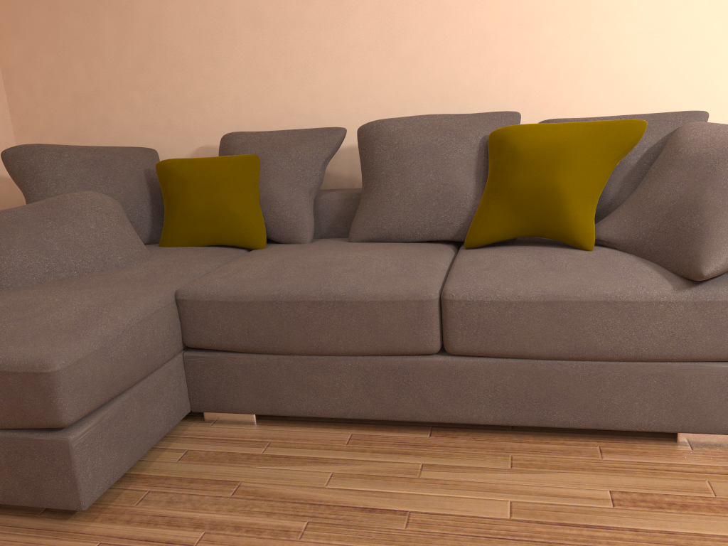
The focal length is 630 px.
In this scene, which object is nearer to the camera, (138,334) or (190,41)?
(138,334)

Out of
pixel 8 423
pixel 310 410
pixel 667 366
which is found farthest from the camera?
pixel 310 410

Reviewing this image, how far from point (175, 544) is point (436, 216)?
165cm

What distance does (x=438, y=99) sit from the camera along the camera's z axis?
3.36m

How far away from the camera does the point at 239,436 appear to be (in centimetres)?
237

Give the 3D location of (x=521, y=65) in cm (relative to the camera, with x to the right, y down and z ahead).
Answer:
(80, -106, 322)

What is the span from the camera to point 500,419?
2184 mm

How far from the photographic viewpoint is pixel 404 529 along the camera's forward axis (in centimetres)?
177

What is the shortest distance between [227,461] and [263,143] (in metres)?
1.68

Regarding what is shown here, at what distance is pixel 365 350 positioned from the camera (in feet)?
7.31

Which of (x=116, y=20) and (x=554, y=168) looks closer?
(x=554, y=168)

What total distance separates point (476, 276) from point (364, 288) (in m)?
0.40

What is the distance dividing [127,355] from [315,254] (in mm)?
881

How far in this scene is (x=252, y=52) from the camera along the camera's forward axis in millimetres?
3523

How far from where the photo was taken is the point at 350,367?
2265mm

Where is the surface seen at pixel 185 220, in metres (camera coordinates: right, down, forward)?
(-0.85, -0.25, 3.03)

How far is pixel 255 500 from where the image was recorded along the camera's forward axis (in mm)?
1954

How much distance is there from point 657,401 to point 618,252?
21.5 inches

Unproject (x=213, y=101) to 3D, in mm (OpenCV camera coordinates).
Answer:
(-870, -993, 3647)

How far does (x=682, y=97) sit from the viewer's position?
10.1 feet

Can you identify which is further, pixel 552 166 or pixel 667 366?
pixel 552 166

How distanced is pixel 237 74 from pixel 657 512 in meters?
2.98

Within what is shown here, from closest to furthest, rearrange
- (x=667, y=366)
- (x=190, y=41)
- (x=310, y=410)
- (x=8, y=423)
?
(x=8, y=423) < (x=667, y=366) < (x=310, y=410) < (x=190, y=41)
